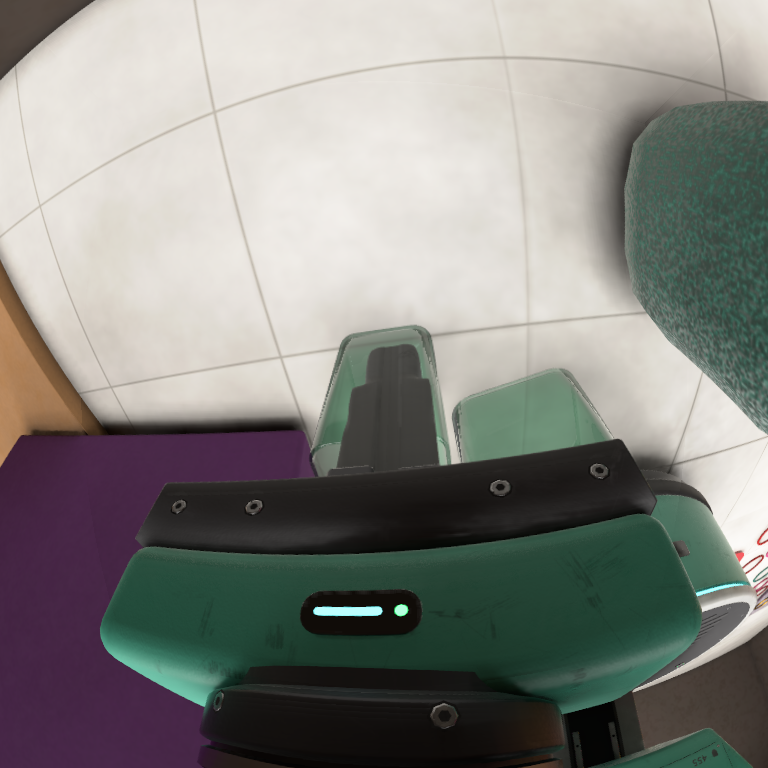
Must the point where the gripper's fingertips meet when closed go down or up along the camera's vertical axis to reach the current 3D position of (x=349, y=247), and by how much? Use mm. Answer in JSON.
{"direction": "up", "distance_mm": 126}

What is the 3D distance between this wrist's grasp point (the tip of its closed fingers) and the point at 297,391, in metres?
0.308

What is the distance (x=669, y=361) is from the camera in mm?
410

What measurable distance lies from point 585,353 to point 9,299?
790 millimetres

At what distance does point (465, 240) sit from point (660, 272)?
0.608 ft

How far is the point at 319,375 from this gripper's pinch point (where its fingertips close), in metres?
0.286

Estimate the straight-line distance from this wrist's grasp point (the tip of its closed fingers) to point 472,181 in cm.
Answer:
25.2

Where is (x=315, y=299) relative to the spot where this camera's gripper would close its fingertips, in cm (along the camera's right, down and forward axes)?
(-7.6, -8.0, 22.6)

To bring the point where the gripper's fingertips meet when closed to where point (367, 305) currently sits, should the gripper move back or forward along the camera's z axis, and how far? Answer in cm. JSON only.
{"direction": "forward", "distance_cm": 22.8}

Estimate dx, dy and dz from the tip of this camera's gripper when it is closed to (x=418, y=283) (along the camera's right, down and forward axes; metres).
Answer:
(0.030, -0.093, 0.213)

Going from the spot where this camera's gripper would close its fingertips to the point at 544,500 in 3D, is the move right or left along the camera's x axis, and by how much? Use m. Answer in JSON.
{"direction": "right", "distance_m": 0.024}

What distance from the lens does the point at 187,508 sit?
78 mm

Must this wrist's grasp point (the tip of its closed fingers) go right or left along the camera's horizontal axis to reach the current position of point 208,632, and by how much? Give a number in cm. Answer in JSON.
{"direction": "left", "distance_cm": 3.4}

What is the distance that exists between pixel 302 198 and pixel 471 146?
16.7cm

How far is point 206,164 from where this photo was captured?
0.312 m

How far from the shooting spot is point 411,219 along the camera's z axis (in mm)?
343

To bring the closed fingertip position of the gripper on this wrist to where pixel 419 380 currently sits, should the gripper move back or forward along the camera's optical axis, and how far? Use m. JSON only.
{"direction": "back", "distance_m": 0.033}

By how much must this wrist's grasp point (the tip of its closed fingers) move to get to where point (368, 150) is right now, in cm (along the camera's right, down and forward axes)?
(-1.9, -20.6, 14.4)

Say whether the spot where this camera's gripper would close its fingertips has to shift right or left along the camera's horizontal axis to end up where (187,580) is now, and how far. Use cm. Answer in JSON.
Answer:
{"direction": "left", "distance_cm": 4.2}

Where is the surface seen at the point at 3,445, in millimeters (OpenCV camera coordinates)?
(-786, 127, 512)
